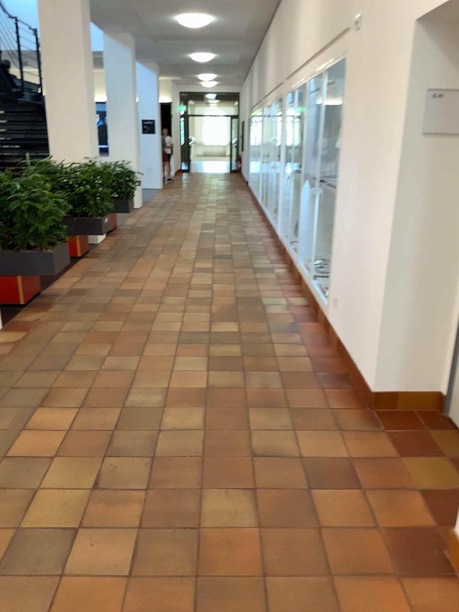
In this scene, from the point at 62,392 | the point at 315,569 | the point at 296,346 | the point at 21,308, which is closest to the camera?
the point at 315,569

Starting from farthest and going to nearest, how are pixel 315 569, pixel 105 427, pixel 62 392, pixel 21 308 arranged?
1. pixel 21 308
2. pixel 62 392
3. pixel 105 427
4. pixel 315 569

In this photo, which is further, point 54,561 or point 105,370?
point 105,370

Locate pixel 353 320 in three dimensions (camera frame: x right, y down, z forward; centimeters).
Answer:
(86, 15, 350)

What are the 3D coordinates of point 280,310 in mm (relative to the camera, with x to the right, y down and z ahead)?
(483, 109, 4797)

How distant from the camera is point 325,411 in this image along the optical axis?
304cm

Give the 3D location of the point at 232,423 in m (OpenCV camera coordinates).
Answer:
(0.02, 0.71, 2.91)

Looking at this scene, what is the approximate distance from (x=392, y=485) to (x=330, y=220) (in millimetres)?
2642

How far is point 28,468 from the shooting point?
2477mm

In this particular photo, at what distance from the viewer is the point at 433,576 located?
1.91 meters

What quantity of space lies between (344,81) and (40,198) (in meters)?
2.86

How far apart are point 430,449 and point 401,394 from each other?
1.70 ft

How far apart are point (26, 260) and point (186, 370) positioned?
218 cm

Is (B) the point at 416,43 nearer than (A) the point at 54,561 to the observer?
No

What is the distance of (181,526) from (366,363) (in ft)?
5.08

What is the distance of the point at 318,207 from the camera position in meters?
4.86

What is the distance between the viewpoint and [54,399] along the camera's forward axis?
3.11m

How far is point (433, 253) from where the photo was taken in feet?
9.10

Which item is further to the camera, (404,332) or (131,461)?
(404,332)

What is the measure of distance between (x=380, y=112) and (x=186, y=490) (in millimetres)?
2246

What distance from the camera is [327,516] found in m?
2.20

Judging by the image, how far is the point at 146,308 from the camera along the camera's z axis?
4.77 meters

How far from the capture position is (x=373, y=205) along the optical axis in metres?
2.98
